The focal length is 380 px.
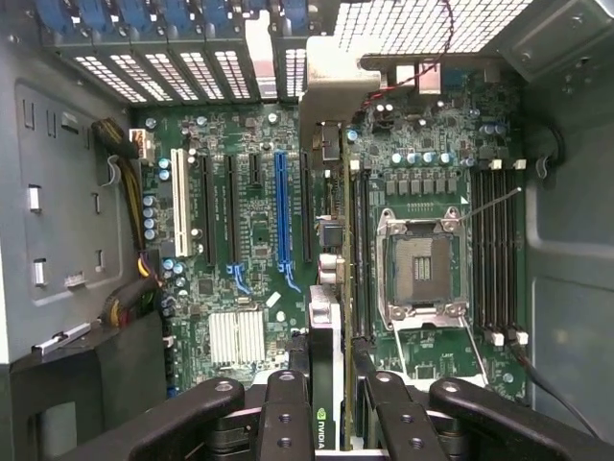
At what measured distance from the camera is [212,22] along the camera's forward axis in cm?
19.5

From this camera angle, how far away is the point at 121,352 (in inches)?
8.99

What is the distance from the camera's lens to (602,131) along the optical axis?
23.9cm

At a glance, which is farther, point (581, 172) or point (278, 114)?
point (278, 114)

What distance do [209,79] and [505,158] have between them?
0.791 feet

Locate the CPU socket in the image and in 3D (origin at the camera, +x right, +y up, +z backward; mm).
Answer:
(422, 265), at (98, -26, -319)

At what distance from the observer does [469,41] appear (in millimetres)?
262

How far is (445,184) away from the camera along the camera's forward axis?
31.6 cm

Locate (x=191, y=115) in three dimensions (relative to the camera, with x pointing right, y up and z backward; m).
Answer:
(-0.094, 0.098, -0.310)

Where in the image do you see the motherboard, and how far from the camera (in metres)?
[249, 250], 0.314 metres

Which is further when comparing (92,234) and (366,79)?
(92,234)

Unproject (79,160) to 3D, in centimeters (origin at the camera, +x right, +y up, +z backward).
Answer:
(-14.2, 4.7, -23.4)

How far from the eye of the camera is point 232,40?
0.671 ft

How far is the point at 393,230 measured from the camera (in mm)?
312

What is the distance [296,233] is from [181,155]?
11.1 cm

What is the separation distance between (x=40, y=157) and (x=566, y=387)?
0.380 meters

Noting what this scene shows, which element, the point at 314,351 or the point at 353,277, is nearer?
the point at 314,351

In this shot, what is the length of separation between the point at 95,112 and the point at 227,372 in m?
0.221

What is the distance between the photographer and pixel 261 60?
0.232 meters

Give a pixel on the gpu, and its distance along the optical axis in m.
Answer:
(325, 322), 0.136 m
